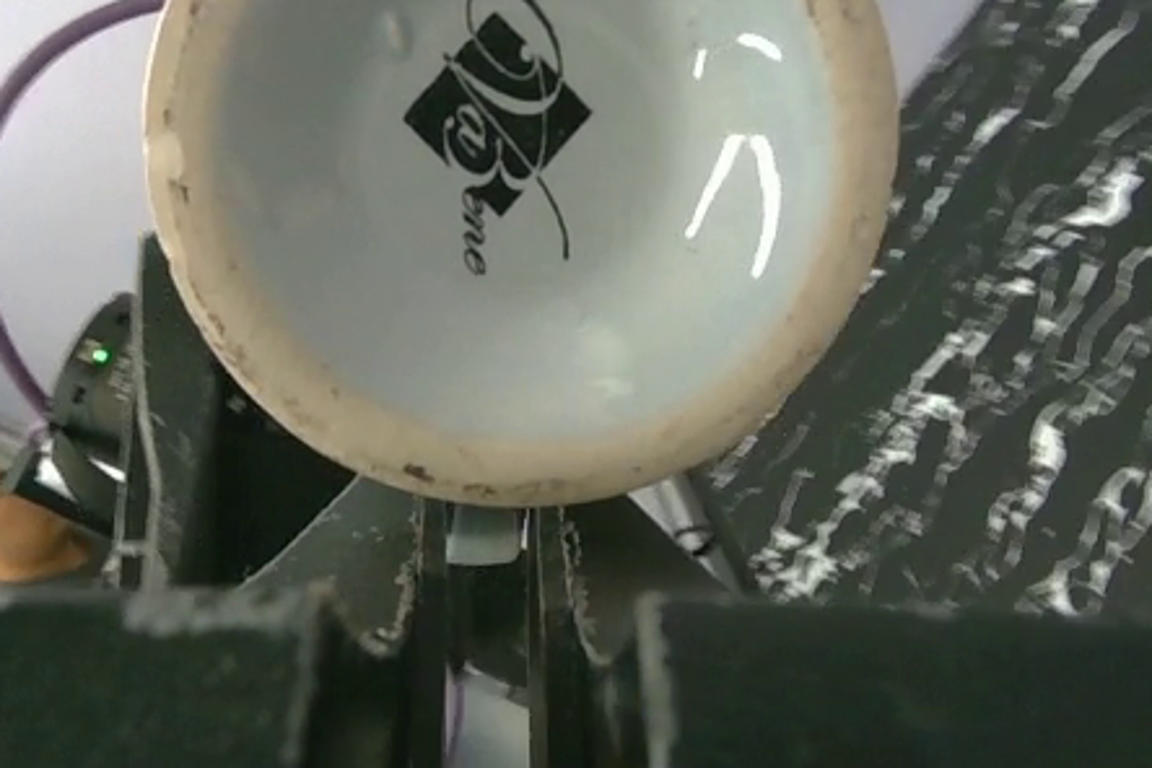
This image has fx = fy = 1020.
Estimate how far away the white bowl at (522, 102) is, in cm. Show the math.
Actual size ≈ 6.5 cm
Edge pixels: (146, 131), (896, 131)
Size in pixels = 896 − 146 = 750 px
Depth = focal length × actual size / size in pixels = 1020 × 6.5 / 750 = 8.8 cm
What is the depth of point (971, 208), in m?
0.61
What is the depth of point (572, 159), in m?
0.09
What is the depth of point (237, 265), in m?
0.09
